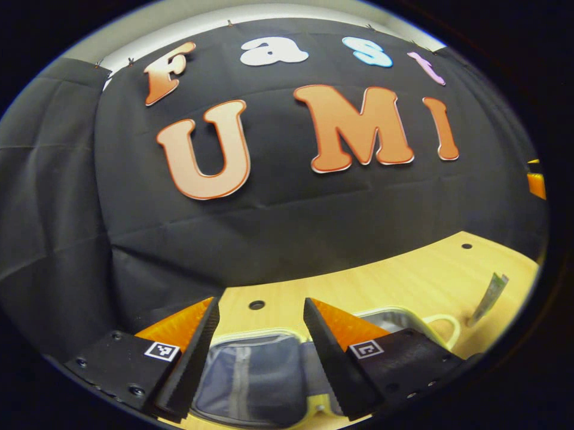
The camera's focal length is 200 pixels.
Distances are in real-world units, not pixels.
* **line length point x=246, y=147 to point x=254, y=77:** 8 centimetres
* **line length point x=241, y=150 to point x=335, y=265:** 16 centimetres
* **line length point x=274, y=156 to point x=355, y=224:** 11 centimetres
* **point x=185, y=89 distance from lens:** 13 centimetres
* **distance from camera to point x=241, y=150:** 15 centimetres
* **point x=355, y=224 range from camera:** 18 centimetres
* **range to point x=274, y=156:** 15 centimetres
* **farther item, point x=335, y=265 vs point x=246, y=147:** Point x=335, y=265
